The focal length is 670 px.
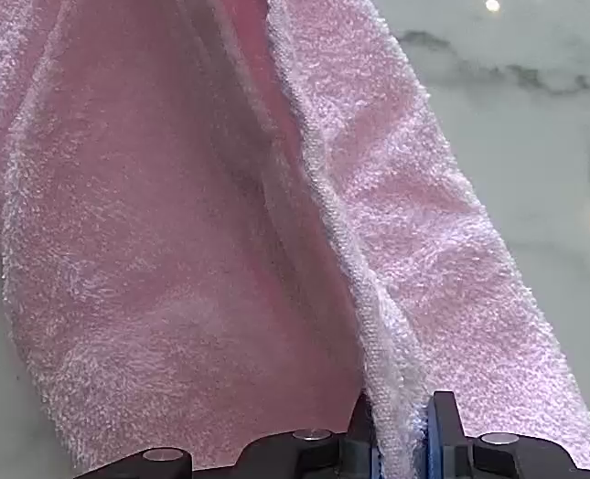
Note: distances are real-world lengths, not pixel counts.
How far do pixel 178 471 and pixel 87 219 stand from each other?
0.428ft

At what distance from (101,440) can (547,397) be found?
0.151m

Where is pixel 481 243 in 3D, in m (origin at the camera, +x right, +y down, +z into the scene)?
(0.065, 0.001, 0.235)

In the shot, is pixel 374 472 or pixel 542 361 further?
pixel 542 361

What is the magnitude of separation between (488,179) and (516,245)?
0.029m

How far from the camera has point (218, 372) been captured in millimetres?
197

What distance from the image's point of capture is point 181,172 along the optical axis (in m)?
0.206

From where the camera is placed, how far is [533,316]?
0.777ft

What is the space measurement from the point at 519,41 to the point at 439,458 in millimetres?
234

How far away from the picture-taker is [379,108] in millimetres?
241

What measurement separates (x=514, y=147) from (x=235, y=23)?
0.507ft

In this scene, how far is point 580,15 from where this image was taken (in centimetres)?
29.3

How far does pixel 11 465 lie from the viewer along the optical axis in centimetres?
22.4

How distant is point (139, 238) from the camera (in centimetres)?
20.4

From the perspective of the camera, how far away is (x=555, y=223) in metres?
0.267

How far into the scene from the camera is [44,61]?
0.215 meters

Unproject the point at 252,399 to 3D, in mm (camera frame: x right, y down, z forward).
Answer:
(-13, 46, 195)

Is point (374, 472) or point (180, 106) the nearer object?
point (374, 472)

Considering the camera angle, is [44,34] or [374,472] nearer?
[374,472]

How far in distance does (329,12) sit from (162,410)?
153mm

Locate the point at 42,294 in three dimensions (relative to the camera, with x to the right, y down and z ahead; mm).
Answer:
(-80, 17, 205)
